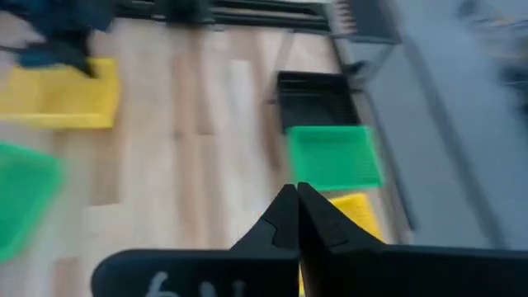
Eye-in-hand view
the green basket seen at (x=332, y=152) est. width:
15.9 cm
